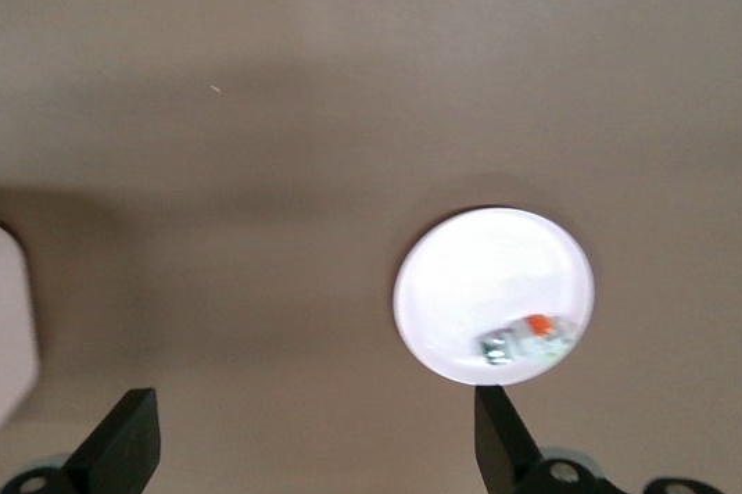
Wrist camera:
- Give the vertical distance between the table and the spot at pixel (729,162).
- 0.0 in.
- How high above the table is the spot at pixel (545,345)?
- 1.2 in.
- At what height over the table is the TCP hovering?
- 13.5 in.
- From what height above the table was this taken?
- 19.0 in.
